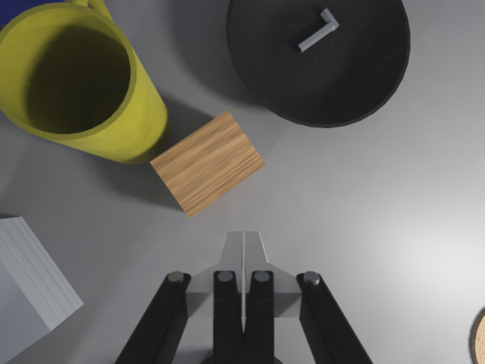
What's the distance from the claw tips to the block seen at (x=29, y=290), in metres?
0.171
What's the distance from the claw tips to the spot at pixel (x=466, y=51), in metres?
0.317
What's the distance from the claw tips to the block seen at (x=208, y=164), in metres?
0.101
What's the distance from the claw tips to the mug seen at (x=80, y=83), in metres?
0.172
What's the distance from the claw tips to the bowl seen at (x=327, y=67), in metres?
0.208
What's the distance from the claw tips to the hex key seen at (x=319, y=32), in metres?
0.219
